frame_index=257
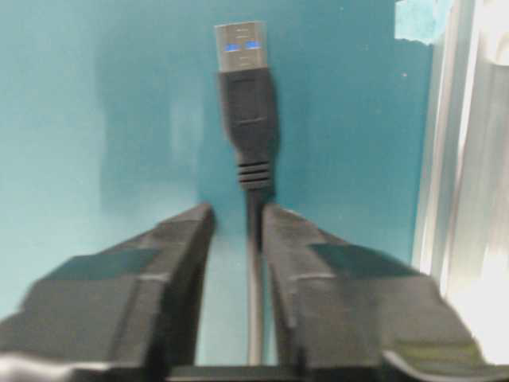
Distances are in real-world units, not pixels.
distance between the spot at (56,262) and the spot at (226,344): 0.063 m.
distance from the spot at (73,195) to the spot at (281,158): 0.065 m.
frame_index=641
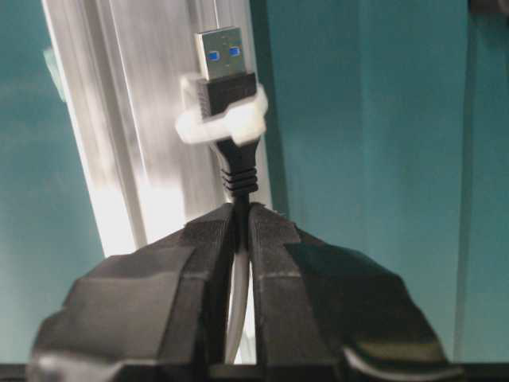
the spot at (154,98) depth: 0.163 m.
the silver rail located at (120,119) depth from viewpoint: 0.163 m.
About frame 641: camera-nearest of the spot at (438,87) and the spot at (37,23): The spot at (37,23).
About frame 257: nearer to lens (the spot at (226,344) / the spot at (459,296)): The spot at (459,296).
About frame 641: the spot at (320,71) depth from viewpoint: 0.194 m.
